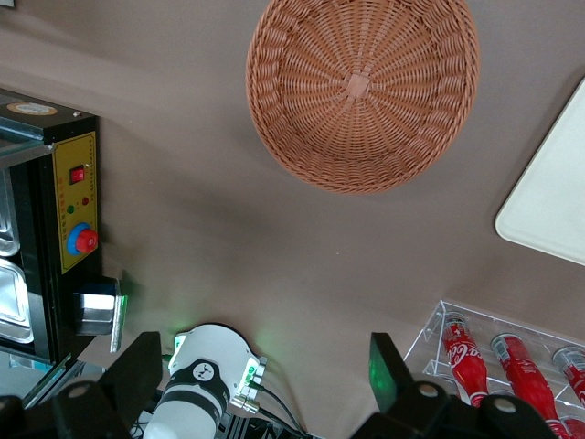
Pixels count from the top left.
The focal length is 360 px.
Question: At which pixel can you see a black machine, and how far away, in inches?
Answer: column 65, row 202, 21.6 inches

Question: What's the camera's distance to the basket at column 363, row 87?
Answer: 19.5 inches

